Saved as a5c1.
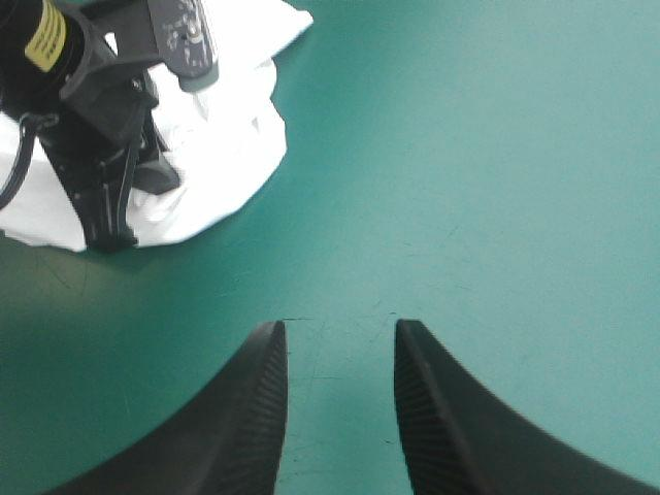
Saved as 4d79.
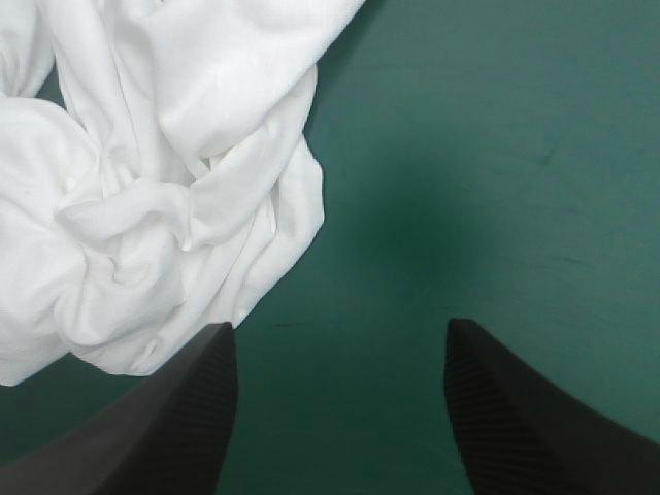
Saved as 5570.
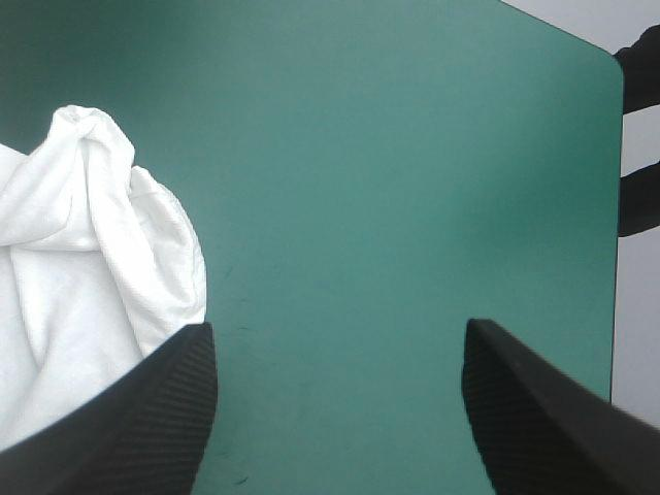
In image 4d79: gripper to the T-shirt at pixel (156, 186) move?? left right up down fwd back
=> left by 0.076 m; up by 0.011 m; forward by 0.107 m
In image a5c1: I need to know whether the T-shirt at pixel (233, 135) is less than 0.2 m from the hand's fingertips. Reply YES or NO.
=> NO
